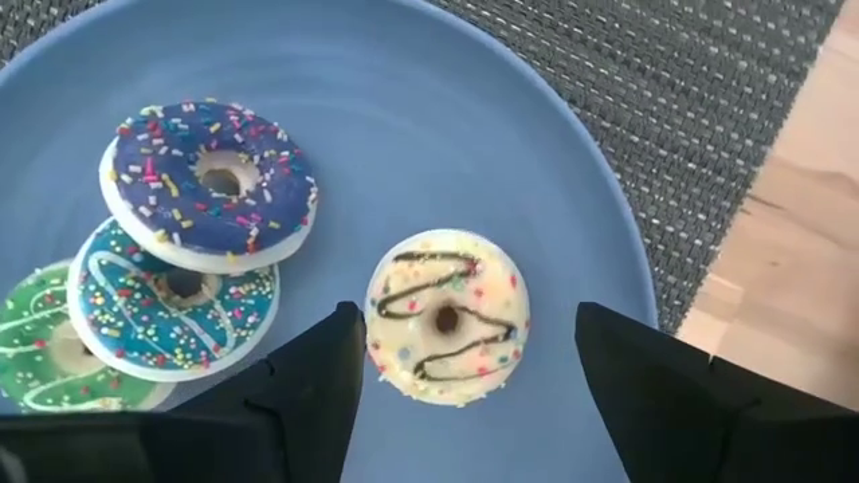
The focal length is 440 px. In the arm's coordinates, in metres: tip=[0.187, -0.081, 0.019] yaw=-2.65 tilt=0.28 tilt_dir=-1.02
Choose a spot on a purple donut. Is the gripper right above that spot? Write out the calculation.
Purple donut: at (210, 184)
Spot straight below the gripper: (473, 320)
Gap right in the image ≈ -0.070 m
Gap up in the image ≈ 0.034 m
Image right, in the arm's axes = (cos(yaw), sin(yaw)) = (cos(-2.65), sin(-2.65)) = (-0.882, -0.472)
Image up, in the arm's axes = (-sin(yaw), cos(yaw)) = (0.472, -0.882)
Move = gap right · image right + gap up · image up = -0.070 · (-0.882, -0.472) + 0.034 · (0.472, -0.882) = (0.078, 0.003) m
Target = tip + move = (0.187, -0.081) + (0.078, 0.003) = (0.265, -0.078) m
Distance to move = √(0.078² + 0.003²) = 0.078 m
Lined up (within 0.02 m)? 0.078 ≥ 0.02, so no
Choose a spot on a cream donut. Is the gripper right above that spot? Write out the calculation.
Cream donut: at (446, 319)
Spot straight below the gripper: (473, 320)
Gap right in the image ≈ -0.006 m
Gap up in the image ≈ 0.000 m
Image right, in the arm's axes = (cos(yaw), sin(yaw)) = (cos(-2.65), sin(-2.65)) = (-0.882, -0.472)
Image up, in the arm's axes = (-sin(yaw), cos(yaw)) = (0.472, -0.882)
Move = gap right · image right + gap up · image up = -0.006 · (-0.882, -0.472) + 0.000 · (0.472, -0.882) = (0.005, 0.003) m
Target = tip + move = (0.187, -0.081) + (0.005, 0.003) = (0.192, -0.078) m
Distance to move = √(0.005² + 0.003²) = 0.006 m
Lined up (within 0.02 m)? 0.006 < 0.02, so yes
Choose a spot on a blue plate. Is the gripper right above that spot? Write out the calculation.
Blue plate: at (404, 122)
Spot straight below the gripper: (473, 320)
Gap right in the image ≈ -0.018 m
Gap up in the image ≈ 0.053 m
Image right, in the arm's axes = (cos(yaw), sin(yaw)) = (cos(-2.65), sin(-2.65)) = (-0.882, -0.472)
Image up, in the arm's axes = (-sin(yaw), cos(yaw)) = (0.472, -0.882)
Move = gap right · image right + gap up · image up = -0.018 · (-0.882, -0.472) + 0.053 · (0.472, -0.882) = (0.041, -0.038) m
Target = tip + move = (0.187, -0.081) + (0.041, -0.038) = (0.228, -0.119) m
Distance to move = √(0.041² + (-0.038)²) = 0.056 m
Lined up (within 0.02 m)? 0.056 ≥ 0.02, so no
